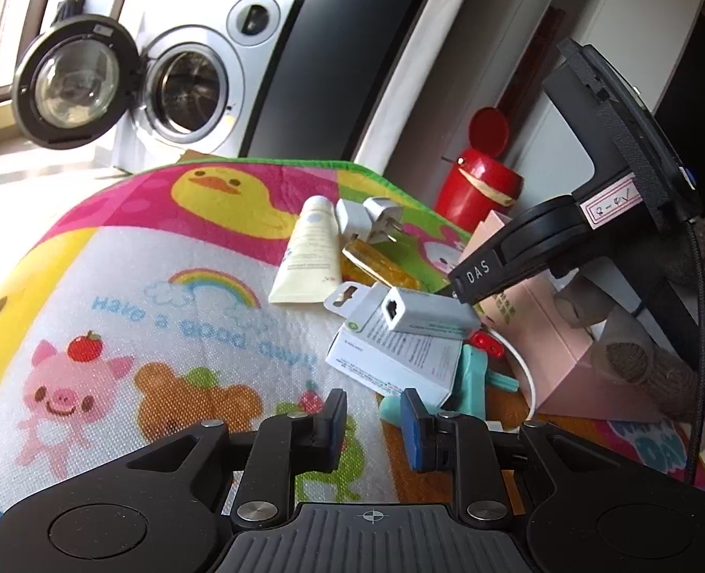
[INFO] the point at (147, 249) z-depth: 8.8 in
[INFO] camera-to-point at (497, 194) distance: 46.4 in
[INFO] camera proximity the point at (556, 545) vs the point at (453, 207): The point at (556, 545)
[INFO] nearer the camera, the point at (594, 32) or the point at (186, 205): The point at (186, 205)
[INFO] the point at (513, 113)–the point at (186, 205) distance: 67.0 in
[INFO] the point at (513, 113) depth value: 61.2 in
[INFO] Distance (the point at (594, 32), the point at (453, 207)): 42.0 in
